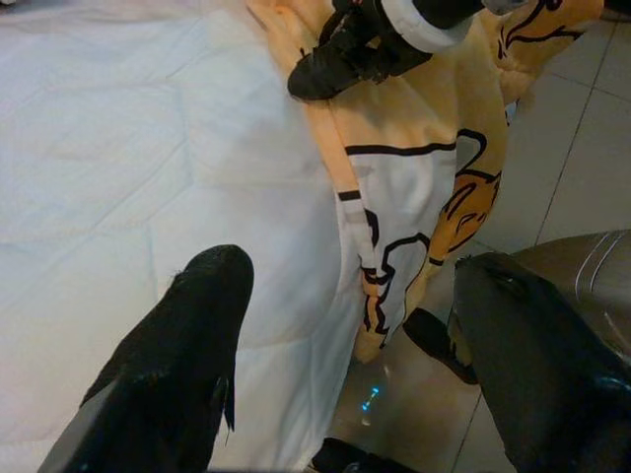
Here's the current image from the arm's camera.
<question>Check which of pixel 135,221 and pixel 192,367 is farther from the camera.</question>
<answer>Pixel 135,221.</answer>
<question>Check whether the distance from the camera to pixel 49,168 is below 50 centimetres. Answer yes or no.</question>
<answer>Yes.</answer>
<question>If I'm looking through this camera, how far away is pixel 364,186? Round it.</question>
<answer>28 centimetres.</answer>
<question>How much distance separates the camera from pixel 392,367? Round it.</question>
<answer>85 centimetres.</answer>
